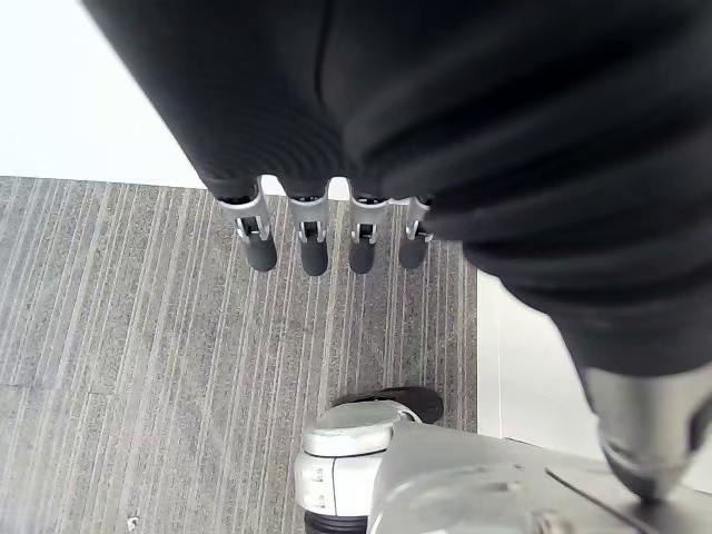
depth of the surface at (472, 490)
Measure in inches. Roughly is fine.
6
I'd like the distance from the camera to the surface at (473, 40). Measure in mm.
48
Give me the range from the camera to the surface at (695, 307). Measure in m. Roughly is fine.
0.06
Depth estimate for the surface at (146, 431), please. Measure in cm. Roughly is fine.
53
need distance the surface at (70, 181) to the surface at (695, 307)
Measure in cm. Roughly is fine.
81
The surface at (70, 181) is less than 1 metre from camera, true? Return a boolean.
true
